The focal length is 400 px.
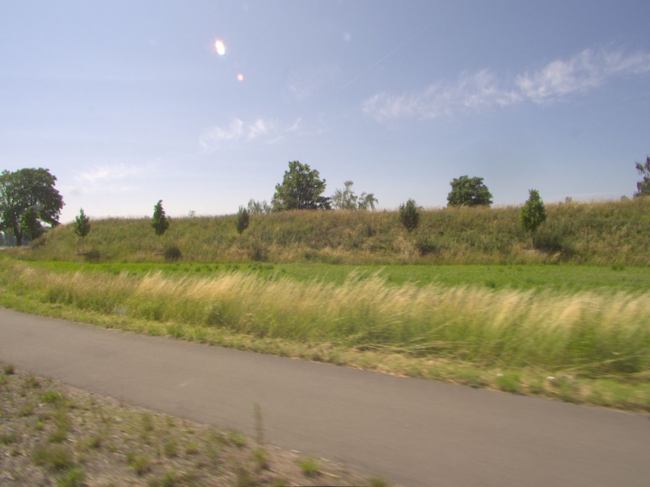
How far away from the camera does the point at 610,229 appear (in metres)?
38.7

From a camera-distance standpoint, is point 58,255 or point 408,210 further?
point 58,255

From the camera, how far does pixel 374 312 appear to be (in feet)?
24.5

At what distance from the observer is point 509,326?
653cm

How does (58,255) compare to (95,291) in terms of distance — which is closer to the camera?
(95,291)

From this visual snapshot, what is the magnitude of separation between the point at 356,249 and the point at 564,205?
75.3 feet

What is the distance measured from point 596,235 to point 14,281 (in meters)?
45.2

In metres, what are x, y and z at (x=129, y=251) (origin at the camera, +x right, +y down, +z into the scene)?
(-23.27, 0.92, 47.29)

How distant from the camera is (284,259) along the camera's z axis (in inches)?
1607

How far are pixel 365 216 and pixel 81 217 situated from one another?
112ft

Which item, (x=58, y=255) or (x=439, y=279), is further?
(x=58, y=255)

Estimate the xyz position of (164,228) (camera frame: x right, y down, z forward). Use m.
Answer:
(-18.75, -1.72, 46.60)

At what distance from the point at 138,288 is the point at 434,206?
39.4 m

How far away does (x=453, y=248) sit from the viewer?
129ft

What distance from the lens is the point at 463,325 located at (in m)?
6.90

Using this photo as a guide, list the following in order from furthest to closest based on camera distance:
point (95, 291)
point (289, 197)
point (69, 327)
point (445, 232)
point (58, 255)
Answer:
1. point (289, 197)
2. point (58, 255)
3. point (445, 232)
4. point (95, 291)
5. point (69, 327)

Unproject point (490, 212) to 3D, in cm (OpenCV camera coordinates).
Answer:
(1831, -329, 4444)

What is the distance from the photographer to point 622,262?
34.5 m

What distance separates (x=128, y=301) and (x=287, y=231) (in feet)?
113

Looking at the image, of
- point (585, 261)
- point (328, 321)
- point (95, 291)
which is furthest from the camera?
point (585, 261)

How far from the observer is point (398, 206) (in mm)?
40256

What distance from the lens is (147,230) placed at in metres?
50.6

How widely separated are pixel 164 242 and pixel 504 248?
37.7 metres
